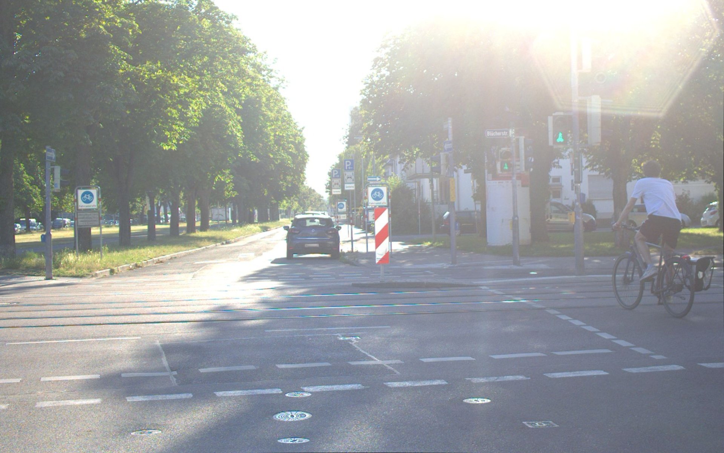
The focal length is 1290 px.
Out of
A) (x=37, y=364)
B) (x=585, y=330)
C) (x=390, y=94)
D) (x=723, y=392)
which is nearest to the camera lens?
(x=723, y=392)

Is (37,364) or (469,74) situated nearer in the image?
(37,364)

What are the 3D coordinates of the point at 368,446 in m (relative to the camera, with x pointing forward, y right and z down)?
(8.29, 0.06, 1.43)

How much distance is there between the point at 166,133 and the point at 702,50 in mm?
25990

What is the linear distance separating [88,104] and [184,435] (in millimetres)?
28336

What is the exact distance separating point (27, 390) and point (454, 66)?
33.1m

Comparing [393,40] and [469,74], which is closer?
[469,74]

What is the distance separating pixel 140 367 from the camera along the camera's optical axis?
40.3ft

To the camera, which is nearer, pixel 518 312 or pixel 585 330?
pixel 585 330

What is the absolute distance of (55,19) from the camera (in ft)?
121

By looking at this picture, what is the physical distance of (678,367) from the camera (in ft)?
37.1

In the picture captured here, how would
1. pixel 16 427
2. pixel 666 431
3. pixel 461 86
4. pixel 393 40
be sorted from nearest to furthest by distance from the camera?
pixel 666 431 → pixel 16 427 → pixel 461 86 → pixel 393 40

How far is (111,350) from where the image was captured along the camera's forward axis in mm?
13497

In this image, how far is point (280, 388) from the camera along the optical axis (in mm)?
10750

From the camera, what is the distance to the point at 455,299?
19.1m

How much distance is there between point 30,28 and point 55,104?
3.30m

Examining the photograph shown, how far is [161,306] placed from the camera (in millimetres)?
19603

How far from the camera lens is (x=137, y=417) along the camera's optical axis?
373 inches

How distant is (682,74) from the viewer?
3481 centimetres

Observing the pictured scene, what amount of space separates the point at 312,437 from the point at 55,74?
96.7 feet

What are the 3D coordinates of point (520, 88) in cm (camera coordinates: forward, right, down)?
(3609, 449, -370)

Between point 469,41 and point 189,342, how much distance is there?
29.7 meters

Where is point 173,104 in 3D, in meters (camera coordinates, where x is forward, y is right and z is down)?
(52.14, -7.50, -4.70)
